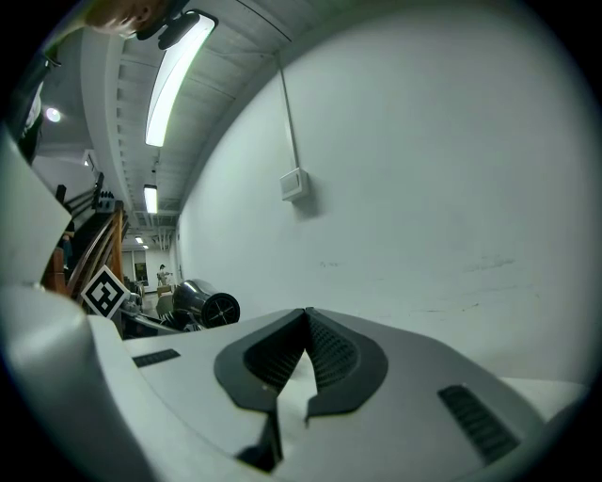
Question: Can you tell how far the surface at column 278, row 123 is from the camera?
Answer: 525 millimeters.

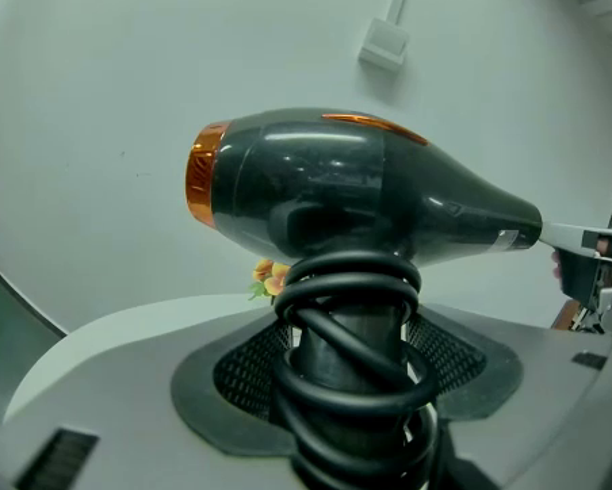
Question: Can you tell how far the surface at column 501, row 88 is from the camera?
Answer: 281 millimeters.

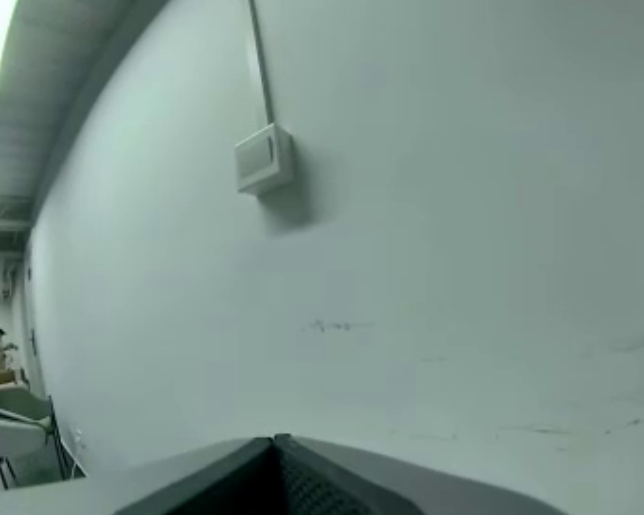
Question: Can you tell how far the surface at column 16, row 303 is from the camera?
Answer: 2567 millimeters.

